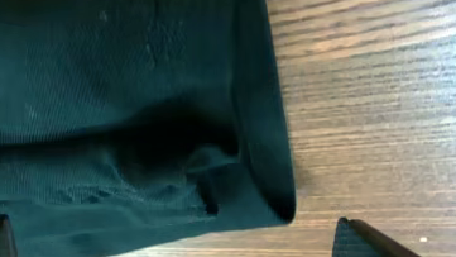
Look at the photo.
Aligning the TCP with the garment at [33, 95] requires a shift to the left.
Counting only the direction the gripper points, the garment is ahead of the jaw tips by 5.2 cm.
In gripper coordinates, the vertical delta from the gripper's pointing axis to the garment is 1.1 cm up.
